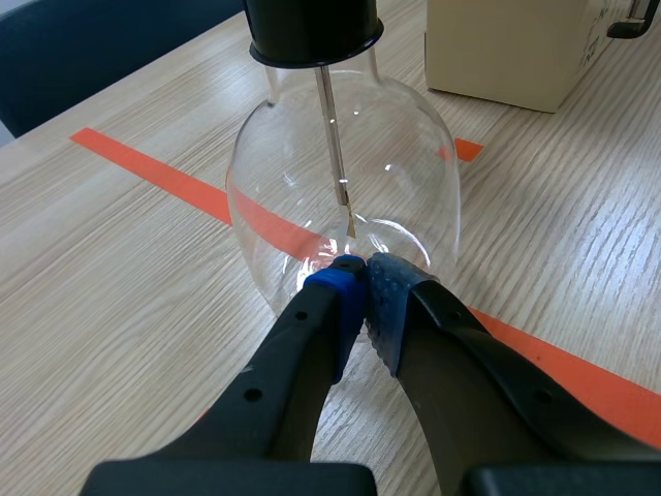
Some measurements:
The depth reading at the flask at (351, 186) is 130 millimeters.
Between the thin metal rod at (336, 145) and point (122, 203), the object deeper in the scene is point (122, 203).
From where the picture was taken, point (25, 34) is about 424 millimeters away.
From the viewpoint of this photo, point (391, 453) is 149 millimeters away.
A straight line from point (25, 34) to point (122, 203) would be 299 millimeters long.
